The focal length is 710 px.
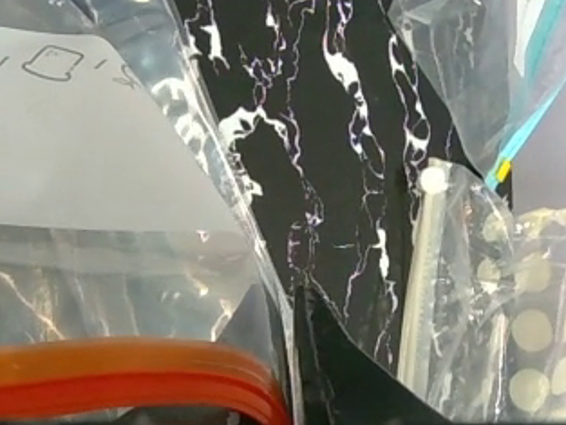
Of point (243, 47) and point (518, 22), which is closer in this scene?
point (243, 47)

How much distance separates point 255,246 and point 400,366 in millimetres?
144

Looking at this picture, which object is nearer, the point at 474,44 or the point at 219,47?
the point at 219,47

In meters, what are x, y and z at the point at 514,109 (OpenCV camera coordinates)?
(0.143, -0.064, 0.434)

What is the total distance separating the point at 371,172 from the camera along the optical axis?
40.0 centimetres

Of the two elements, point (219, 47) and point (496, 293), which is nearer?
point (219, 47)

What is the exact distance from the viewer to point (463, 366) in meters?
0.448

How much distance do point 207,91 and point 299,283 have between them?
0.111 m

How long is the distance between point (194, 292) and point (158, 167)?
58 millimetres

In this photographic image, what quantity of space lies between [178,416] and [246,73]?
264mm

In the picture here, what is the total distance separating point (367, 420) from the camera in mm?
80

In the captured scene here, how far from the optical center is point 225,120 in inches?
12.77

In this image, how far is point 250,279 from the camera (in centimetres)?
33.9

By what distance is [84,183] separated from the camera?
0.893 feet

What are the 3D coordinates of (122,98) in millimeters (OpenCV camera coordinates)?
(-64, -45, 283)

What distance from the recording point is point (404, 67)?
0.414 meters

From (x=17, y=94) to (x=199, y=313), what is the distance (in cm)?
12.3

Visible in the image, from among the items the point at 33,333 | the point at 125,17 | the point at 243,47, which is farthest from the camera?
the point at 243,47

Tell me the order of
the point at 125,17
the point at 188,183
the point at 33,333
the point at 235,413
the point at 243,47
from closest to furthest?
the point at 235,413, the point at 33,333, the point at 125,17, the point at 188,183, the point at 243,47

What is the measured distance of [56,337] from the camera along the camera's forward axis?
0.881 feet

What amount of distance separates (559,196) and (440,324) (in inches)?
7.13

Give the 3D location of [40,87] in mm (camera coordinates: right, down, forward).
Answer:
(-89, -46, 259)

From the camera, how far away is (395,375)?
0.315 ft
